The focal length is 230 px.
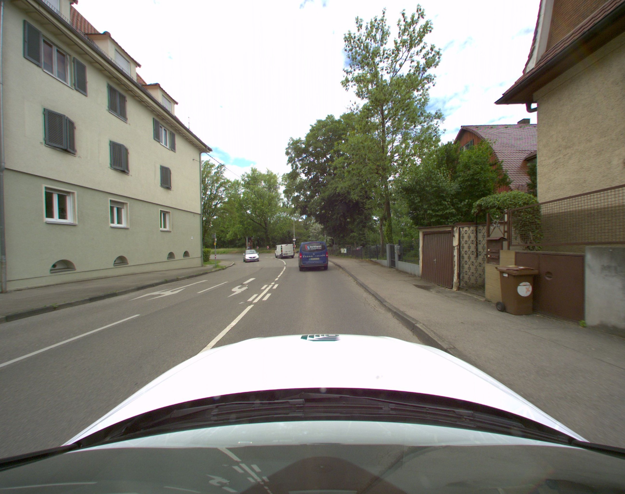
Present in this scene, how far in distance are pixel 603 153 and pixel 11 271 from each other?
55.6 ft

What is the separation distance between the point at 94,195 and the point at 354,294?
13184 mm

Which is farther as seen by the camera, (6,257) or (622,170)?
(6,257)

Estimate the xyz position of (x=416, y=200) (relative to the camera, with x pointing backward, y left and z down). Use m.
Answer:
(-9.20, -3.90, -1.76)

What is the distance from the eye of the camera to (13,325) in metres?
5.30

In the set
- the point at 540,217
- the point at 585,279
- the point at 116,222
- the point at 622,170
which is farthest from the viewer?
the point at 116,222

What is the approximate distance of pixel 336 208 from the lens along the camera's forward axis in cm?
2521

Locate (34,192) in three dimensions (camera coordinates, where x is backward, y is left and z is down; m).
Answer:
(-8.91, 10.77, -1.98)

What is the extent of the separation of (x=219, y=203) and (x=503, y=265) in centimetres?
4192

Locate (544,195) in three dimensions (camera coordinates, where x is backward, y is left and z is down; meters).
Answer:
(-5.72, -5.56, -1.21)

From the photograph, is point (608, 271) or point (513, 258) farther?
point (513, 258)

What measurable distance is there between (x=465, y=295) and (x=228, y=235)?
6026 cm

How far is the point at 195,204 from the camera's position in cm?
2069

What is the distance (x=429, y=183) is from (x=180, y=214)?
17791 millimetres

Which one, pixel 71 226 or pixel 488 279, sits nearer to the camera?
pixel 488 279

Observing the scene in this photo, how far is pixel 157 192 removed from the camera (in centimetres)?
1570

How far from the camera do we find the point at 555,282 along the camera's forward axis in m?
4.18

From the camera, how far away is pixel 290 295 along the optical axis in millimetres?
7386

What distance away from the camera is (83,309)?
672cm

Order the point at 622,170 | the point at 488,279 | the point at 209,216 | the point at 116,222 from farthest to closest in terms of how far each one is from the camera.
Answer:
1. the point at 209,216
2. the point at 116,222
3. the point at 488,279
4. the point at 622,170

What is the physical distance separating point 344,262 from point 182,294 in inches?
447

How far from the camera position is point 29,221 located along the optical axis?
8717 millimetres

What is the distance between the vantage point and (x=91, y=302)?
7.57 metres
